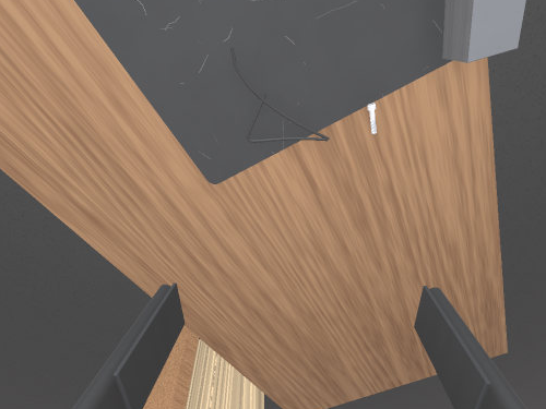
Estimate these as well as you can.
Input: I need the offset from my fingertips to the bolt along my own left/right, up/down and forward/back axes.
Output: right: 8.5 cm, then up: 3.6 cm, then forward: 29.7 cm
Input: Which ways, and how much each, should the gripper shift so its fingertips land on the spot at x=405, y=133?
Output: right: 13.2 cm, then up: 1.6 cm, then forward: 31.6 cm
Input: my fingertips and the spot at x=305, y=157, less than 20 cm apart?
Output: no
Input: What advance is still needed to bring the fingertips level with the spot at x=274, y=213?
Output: 31.5 cm
